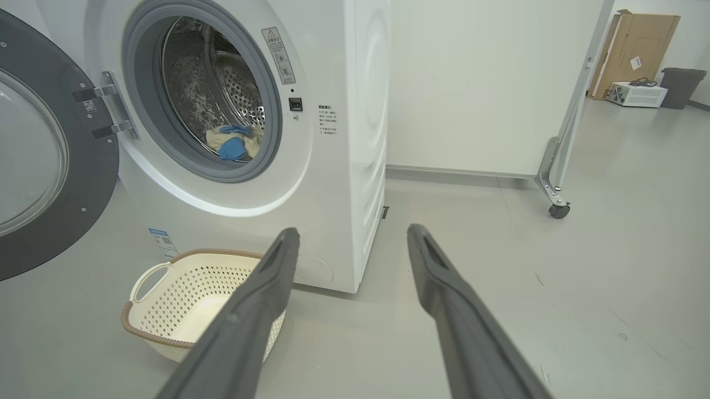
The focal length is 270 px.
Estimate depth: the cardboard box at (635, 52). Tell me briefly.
Estimated at 213.6 cm.
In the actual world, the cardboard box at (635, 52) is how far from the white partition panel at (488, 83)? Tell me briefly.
~230.6 cm
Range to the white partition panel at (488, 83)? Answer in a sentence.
Its depth is about 95.6 cm.
